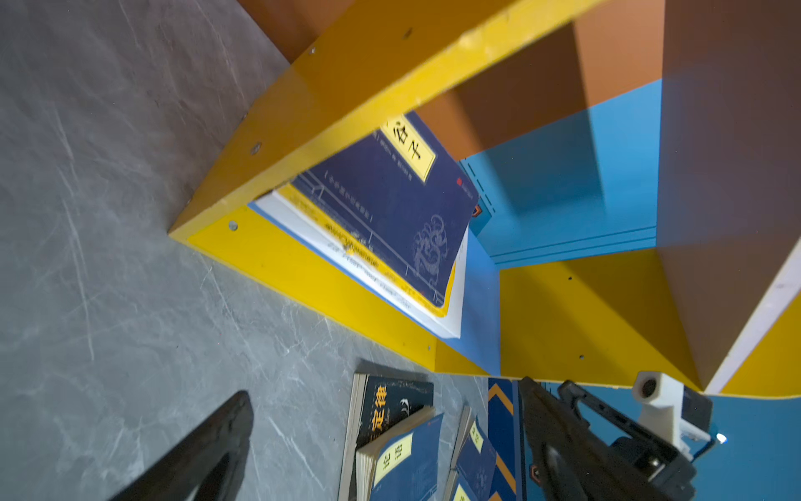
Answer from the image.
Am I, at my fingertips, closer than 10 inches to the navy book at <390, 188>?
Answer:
yes
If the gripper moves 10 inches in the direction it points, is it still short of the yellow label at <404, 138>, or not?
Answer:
no
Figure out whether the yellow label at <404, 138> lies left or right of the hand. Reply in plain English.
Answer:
Right!
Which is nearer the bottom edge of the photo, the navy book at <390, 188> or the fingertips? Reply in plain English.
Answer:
The fingertips are nearer the bottom of the photo than the navy book at <390, 188>.
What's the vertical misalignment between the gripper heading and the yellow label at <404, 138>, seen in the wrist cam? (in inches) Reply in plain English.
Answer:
Moving 2.2 inches up aligns it.
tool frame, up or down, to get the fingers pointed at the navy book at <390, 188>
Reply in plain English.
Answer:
Move up.
